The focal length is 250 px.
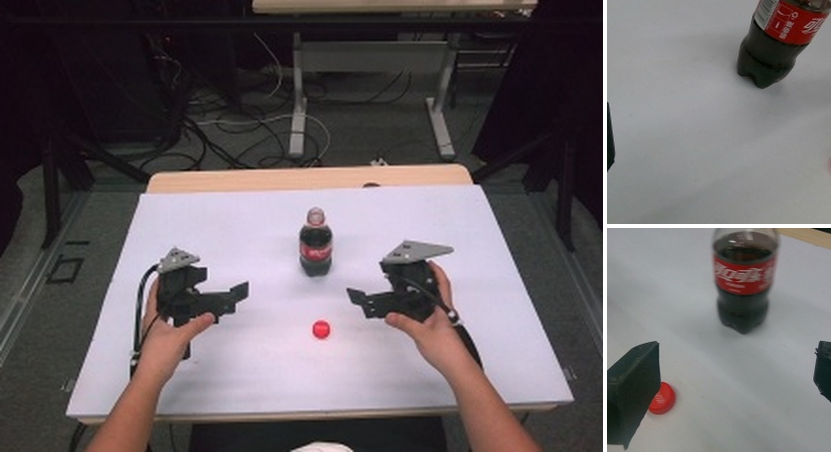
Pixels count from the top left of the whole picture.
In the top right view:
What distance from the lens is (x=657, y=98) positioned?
0.756 feet

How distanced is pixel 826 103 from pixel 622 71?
0.763 ft

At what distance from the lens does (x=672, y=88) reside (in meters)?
0.243

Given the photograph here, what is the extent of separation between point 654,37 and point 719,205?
0.650 ft

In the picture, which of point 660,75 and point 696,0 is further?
point 696,0

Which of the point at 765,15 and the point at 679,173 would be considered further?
the point at 765,15

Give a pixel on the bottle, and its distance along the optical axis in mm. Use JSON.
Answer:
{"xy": [788, 27], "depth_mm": 213}

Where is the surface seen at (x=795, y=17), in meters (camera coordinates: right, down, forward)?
(0.064, -0.079, 0.206)

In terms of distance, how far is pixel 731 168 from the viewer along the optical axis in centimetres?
20.9

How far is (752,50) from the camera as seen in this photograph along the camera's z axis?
0.246 m

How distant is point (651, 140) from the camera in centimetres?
20.4

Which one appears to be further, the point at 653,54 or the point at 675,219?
the point at 653,54

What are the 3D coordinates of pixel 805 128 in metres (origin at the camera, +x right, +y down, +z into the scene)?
(0.091, 0.018, 0.259)

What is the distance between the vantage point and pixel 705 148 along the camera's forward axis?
21.4 centimetres

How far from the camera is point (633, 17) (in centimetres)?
29.3

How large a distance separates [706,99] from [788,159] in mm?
97

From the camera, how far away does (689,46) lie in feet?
0.945

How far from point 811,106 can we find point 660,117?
170mm
